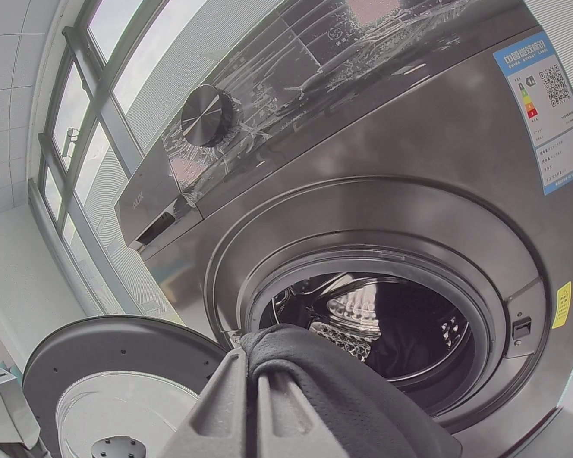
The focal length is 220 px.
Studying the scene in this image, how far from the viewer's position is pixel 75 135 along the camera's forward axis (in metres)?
1.41

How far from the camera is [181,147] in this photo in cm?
22.3

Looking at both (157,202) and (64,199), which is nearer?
(157,202)

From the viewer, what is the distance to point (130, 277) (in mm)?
1948

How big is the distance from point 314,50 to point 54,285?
4322 mm

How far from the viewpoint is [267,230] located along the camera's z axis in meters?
0.24

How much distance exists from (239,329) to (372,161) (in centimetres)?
30.0

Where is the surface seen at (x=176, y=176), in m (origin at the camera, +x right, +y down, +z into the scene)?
(-0.126, -0.062, 0.236)

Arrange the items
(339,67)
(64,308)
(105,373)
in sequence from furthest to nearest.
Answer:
(64,308) > (105,373) > (339,67)

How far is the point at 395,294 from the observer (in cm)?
51.2

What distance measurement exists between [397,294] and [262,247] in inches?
16.33

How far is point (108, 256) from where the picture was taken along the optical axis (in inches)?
80.43

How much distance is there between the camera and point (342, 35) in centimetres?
13.2

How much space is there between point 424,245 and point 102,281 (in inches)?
126.43

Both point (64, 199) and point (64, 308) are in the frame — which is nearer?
point (64, 199)

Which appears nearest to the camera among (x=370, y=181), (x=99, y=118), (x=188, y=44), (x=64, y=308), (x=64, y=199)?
(x=370, y=181)

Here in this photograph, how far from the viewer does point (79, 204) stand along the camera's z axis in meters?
1.90

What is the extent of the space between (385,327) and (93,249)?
2859 mm

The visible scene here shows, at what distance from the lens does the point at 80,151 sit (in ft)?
4.89

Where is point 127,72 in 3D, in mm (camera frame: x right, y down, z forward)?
(-1035, -1093, 1081)

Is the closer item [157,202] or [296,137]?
[296,137]

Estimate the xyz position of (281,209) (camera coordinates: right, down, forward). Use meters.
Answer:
(-0.005, -0.019, 0.218)

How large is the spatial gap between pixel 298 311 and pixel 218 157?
48.5 cm
